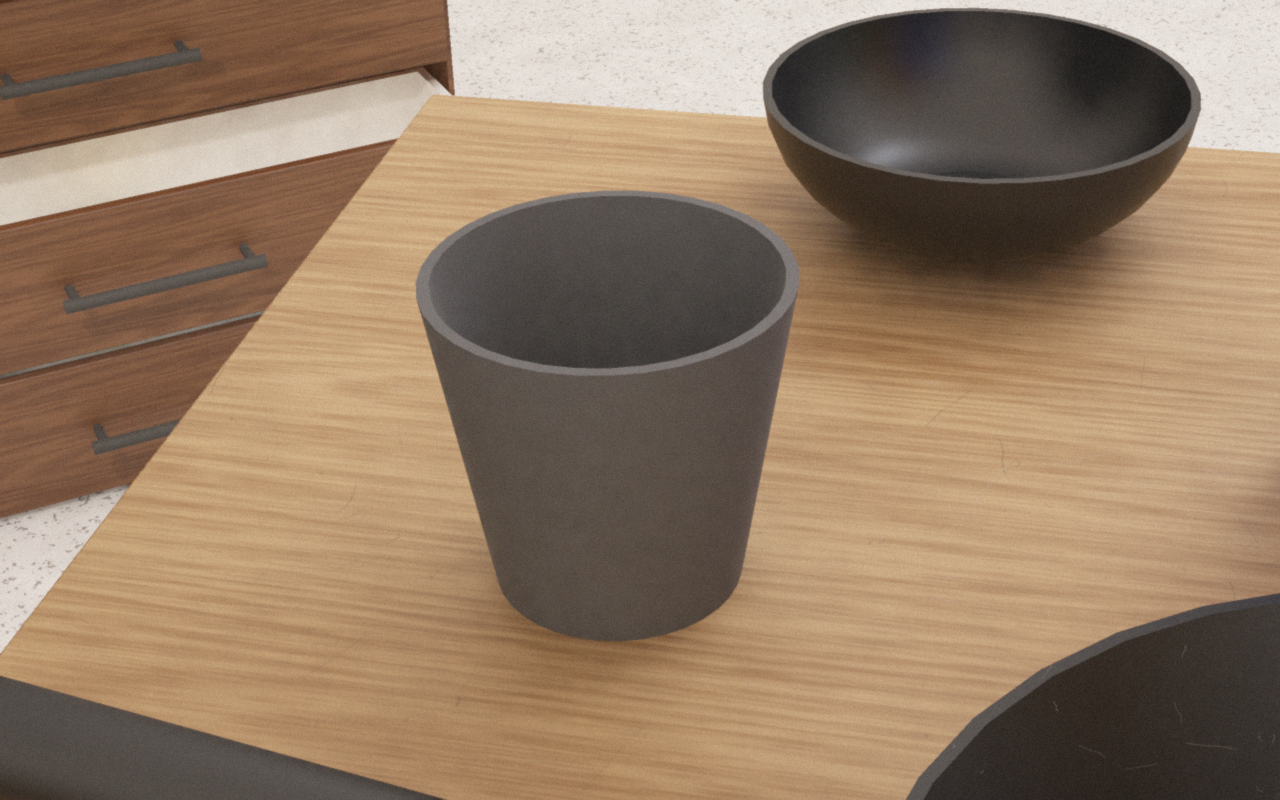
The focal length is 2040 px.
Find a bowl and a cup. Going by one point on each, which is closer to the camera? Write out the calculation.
Bowl: at (979, 126), depth ≈ 71.1 cm
Cup: at (612, 450), depth ≈ 45.3 cm
Compare the depths: 45.3 < 71.1
Answer: cup
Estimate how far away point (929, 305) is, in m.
0.629
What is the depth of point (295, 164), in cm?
165.8
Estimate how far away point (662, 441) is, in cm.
45.4
